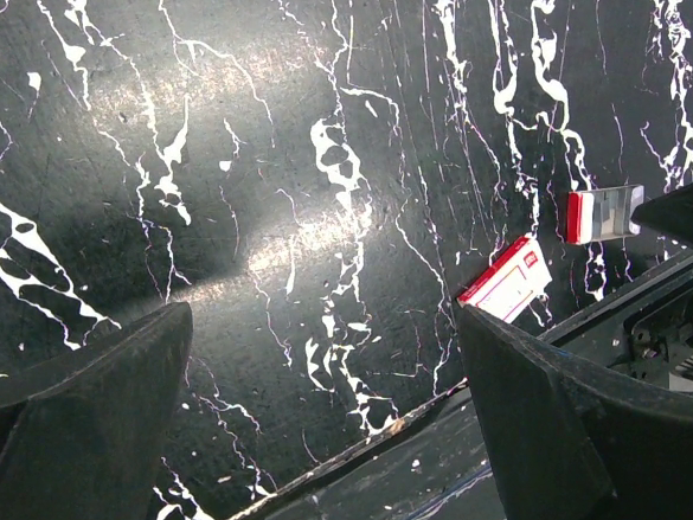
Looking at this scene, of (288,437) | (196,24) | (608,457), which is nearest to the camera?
(608,457)

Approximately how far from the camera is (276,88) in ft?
0.80

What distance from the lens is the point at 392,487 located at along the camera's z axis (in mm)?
330

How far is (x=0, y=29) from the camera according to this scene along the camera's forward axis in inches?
7.50

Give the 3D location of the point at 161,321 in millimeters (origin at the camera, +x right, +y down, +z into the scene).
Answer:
(-53, 18, 132)

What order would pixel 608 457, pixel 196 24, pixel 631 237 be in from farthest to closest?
pixel 631 237
pixel 196 24
pixel 608 457

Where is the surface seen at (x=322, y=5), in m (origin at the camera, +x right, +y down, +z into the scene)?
(-0.013, -0.137, 0.247)

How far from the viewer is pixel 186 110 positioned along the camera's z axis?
0.23 meters

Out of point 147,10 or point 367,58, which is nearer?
point 147,10

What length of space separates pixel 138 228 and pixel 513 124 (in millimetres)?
245

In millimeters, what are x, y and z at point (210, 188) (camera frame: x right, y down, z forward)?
(-71, -37, 239)

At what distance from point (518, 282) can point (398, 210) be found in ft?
0.34

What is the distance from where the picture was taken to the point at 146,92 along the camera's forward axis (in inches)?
8.60

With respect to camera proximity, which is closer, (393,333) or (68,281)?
(68,281)

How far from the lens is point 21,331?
0.698ft

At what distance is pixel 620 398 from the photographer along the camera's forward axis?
78 millimetres

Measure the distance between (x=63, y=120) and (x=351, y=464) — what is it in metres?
0.26

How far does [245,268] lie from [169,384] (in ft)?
0.43

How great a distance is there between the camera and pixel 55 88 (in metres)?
0.20

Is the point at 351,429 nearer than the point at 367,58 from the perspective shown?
No

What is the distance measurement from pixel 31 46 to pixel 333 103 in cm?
14.5

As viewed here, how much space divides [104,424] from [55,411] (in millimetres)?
14

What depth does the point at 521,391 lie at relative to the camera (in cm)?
10.8
